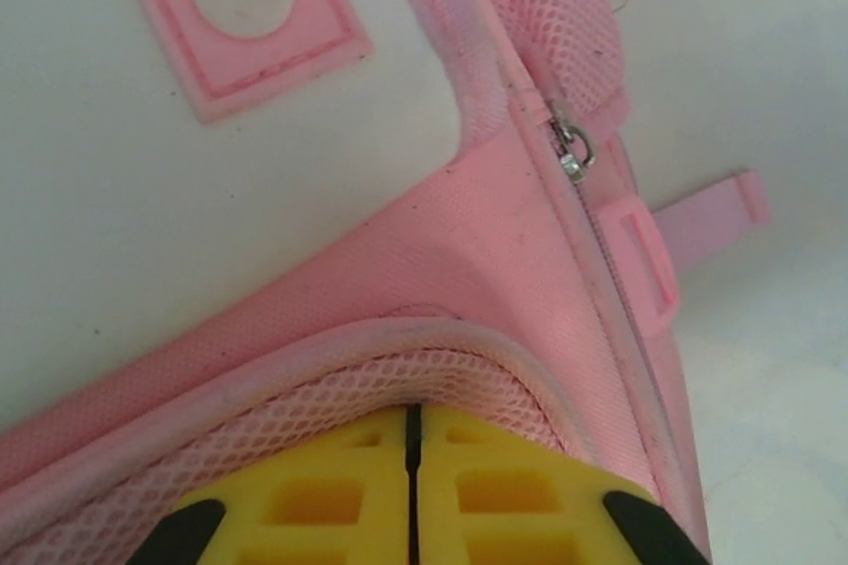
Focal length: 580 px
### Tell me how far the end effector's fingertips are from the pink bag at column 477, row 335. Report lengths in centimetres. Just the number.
2.1

